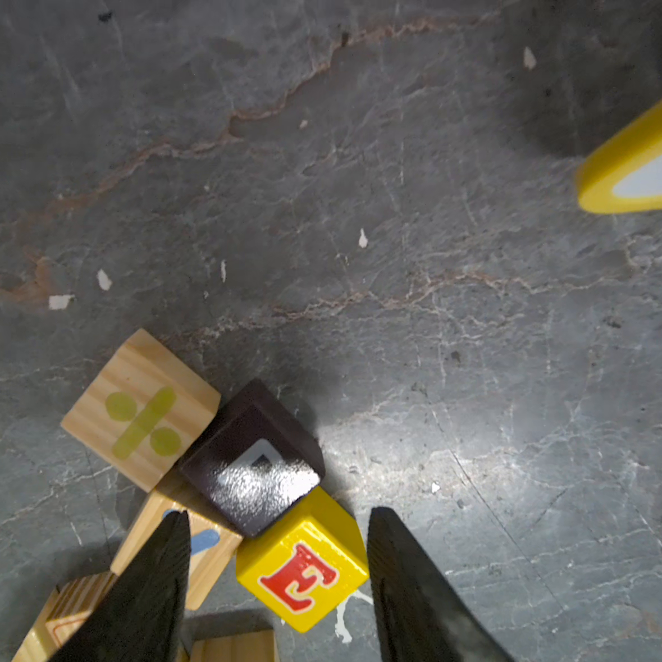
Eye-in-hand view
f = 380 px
### Width across the yellow block seen at column 301, row 567, please. Reply in plain English.
I'd estimate 3.5 centimeters.

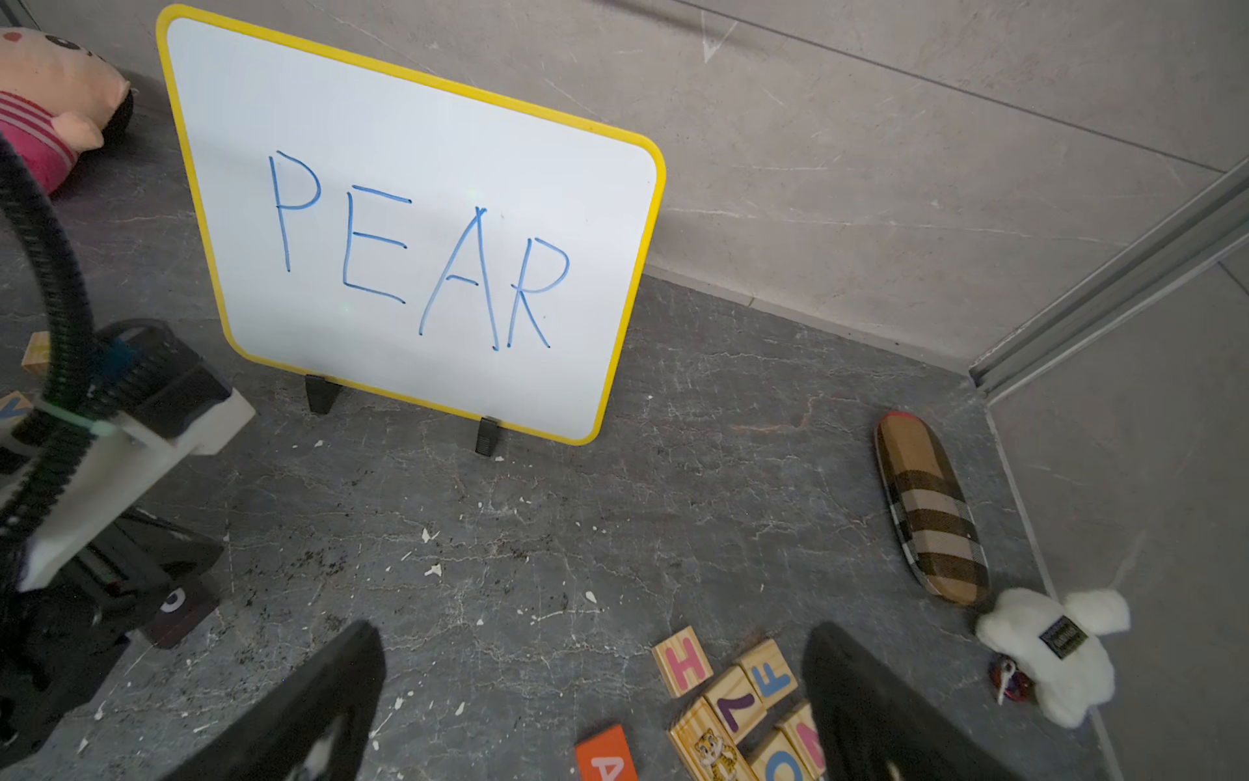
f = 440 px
### Width across the whiteboard, please. Reply in plain English.
I'd estimate 29.8 centimeters.

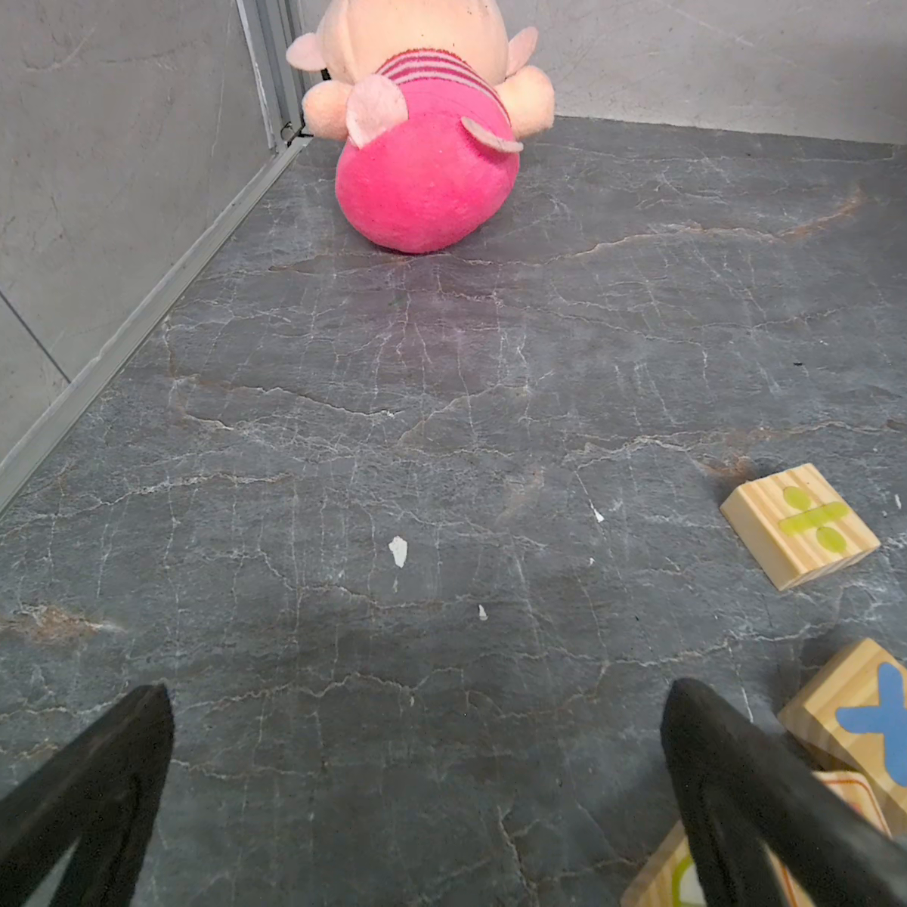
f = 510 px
### Width across the block seen at column 793, row 521, please. Reply in plain English.
I'd estimate 3.3 centimeters.

